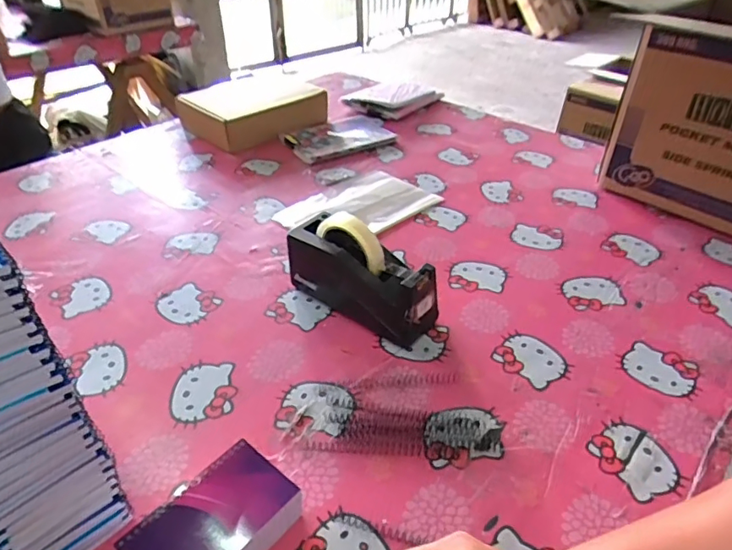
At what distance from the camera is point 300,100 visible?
1.162 m

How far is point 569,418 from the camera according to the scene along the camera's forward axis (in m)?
0.567

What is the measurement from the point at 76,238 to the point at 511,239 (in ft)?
2.297

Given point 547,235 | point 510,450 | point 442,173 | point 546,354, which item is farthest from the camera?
point 442,173

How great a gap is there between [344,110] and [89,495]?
1.014 meters

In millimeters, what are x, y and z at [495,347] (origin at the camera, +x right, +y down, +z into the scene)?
(161, 89, 649)

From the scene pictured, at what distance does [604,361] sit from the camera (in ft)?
2.084

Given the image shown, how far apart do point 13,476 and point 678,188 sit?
96.6 centimetres

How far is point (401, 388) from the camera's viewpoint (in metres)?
0.599

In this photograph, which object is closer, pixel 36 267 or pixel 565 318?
pixel 565 318

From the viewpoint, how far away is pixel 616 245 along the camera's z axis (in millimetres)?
824

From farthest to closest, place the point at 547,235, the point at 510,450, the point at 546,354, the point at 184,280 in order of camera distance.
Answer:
the point at 547,235 → the point at 184,280 → the point at 546,354 → the point at 510,450

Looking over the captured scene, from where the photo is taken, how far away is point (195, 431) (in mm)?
556

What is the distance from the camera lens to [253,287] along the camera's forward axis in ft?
2.442

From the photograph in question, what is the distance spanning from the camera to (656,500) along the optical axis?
1.636 feet

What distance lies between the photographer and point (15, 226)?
868 mm

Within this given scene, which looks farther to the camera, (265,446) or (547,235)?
(547,235)

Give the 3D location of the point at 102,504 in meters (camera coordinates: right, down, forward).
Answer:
(-0.226, 0.197, 0.449)

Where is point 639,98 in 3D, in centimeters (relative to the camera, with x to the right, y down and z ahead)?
(43.7, -28.2, 83.8)

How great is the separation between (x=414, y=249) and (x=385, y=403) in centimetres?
30.4

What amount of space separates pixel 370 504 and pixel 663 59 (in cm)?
75.9

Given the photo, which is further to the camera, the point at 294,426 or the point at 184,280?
the point at 184,280

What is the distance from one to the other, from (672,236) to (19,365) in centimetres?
88.7
